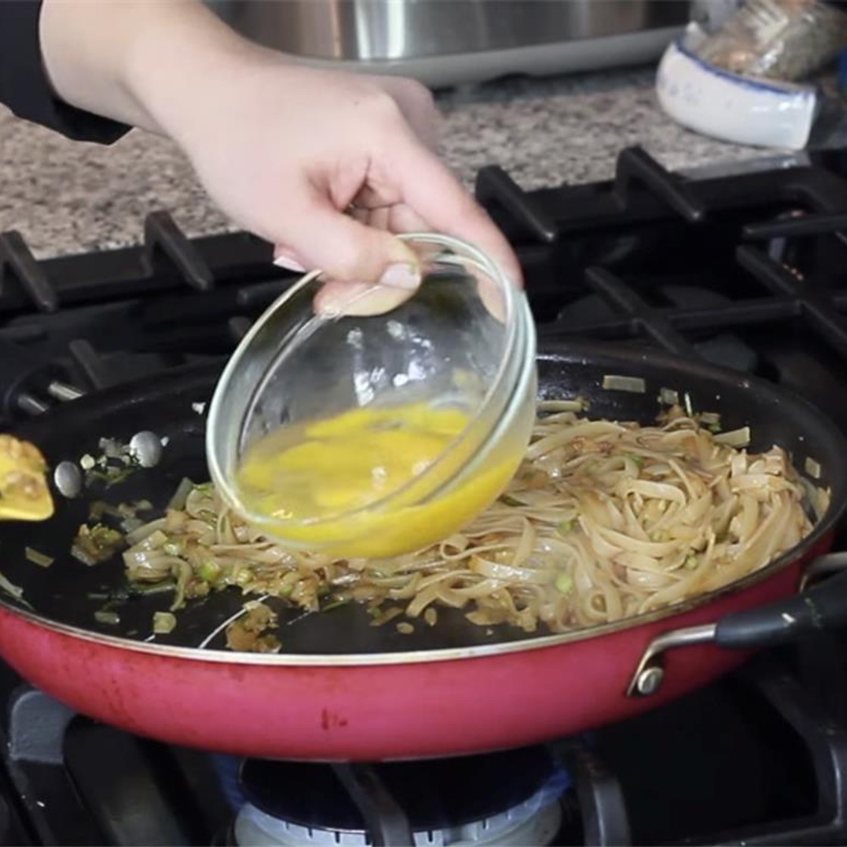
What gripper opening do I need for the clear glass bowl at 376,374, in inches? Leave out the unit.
4.3
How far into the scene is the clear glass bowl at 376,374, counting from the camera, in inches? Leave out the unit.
37.3
